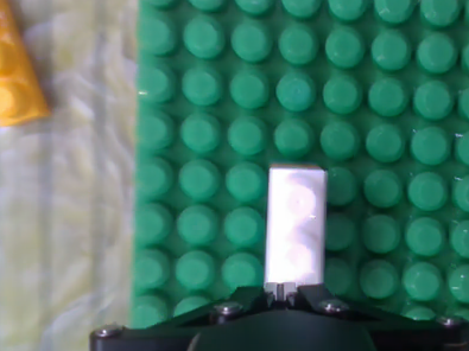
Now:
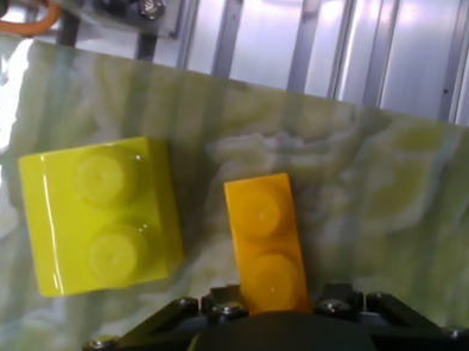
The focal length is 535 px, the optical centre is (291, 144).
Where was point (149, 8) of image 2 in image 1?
out of view
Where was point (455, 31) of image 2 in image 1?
out of view
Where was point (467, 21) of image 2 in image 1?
out of view
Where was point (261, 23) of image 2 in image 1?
out of view
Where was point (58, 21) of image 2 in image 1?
out of view
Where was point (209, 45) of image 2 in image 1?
out of view
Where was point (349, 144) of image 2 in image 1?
out of view
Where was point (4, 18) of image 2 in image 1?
out of view
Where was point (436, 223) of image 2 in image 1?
out of view
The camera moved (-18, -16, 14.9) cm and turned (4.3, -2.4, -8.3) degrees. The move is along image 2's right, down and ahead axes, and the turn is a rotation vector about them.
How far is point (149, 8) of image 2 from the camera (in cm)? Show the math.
Same point in image 1: out of view, so can't triangulate
Estimated depth ~ 26.6 cm
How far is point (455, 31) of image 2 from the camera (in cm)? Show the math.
Same point in image 1: out of view, so can't triangulate
Estimated depth ~ 28.1 cm
